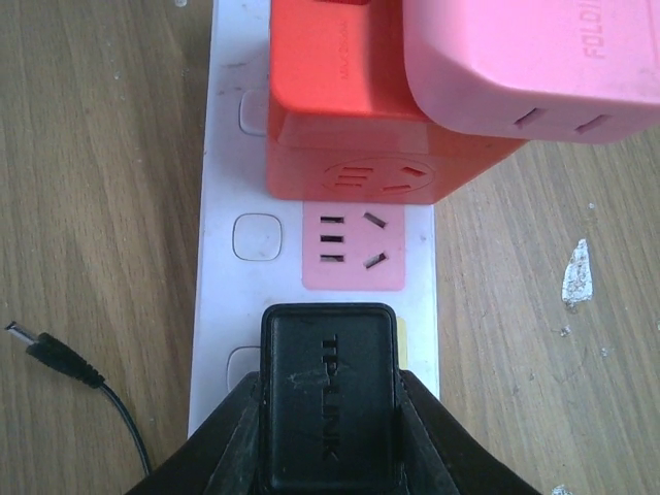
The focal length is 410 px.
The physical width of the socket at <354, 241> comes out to 33 millimetres.
